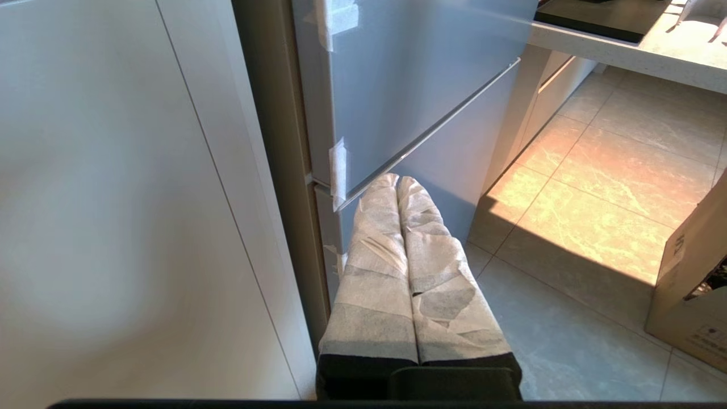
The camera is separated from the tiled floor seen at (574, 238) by 144.9 cm.
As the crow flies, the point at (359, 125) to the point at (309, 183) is 11.3 cm.
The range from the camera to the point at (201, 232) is 42.4 cm.
